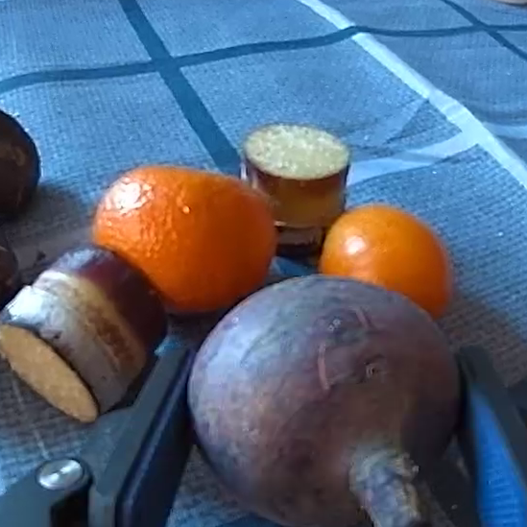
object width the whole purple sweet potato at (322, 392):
4.7 centimetres
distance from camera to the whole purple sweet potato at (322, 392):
8.8 centimetres
